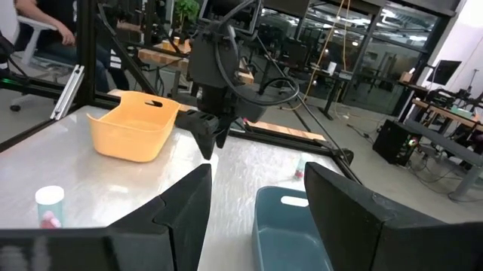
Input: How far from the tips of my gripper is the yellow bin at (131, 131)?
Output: 0.39 metres
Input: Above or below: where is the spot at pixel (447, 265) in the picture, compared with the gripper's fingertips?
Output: below
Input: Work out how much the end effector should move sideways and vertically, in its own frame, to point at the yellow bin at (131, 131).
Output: 0.20 metres to the left / 0.09 metres down
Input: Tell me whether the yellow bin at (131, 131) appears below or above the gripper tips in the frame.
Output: above
